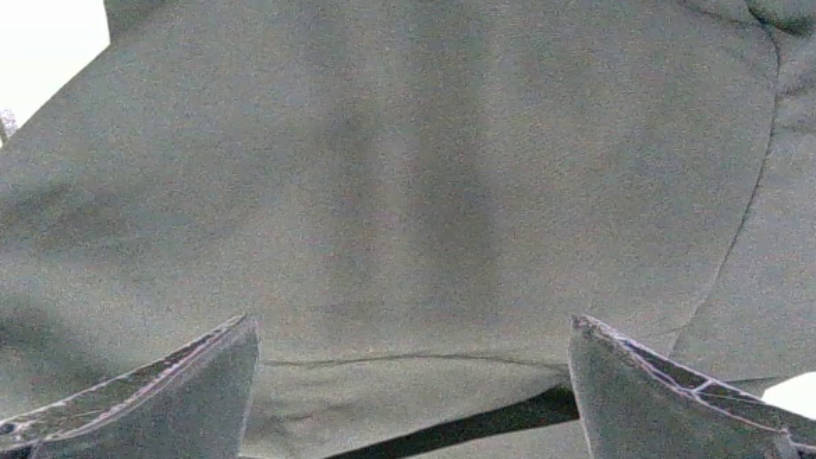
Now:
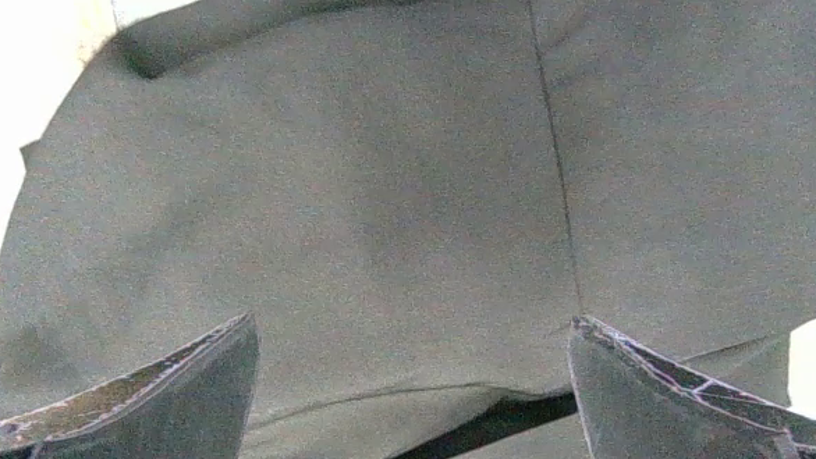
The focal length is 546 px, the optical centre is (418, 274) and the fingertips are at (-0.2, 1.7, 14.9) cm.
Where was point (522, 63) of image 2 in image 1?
[761, 96]
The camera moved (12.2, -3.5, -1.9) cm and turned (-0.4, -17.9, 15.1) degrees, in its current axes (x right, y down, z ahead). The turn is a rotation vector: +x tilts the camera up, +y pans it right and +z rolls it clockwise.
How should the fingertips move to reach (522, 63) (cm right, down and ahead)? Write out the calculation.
In image 1: (761, 96)
Lens distortion: small
Corrected for the turn = (761, 96) rotated by (0.4, 17.9, -15.1) degrees = (981, -96)
Parallax in x = 981 - 522 = 459 px
Pixels from centre = 981 - 418 = 563 px
Depth = (focal length * move right - pixels from centre * move ahead) / parallax = (546 * 12.2 - 563 * (-1.9)) / 459 = (6661.2 - (-1069.7)) / 459 = 7730.9 / 459 = 16.8 cm
Right of the camera = (x - centre x) * depth / focal length = (522 - 418) * 16.8 / 546 = 3.2 cm
Down from the camera = (y - centre y) * depth / focal length = (63 - 274) * 16.8 / 546 = -6.5 cm
Offset = (right, down, depth) - fingertips = (3.2, -6.5, 16.8) - (-0.2, 1.7, 14.9) = (3.4, -8.2, 1.9) cm
Is that point where the fingertips would close? no
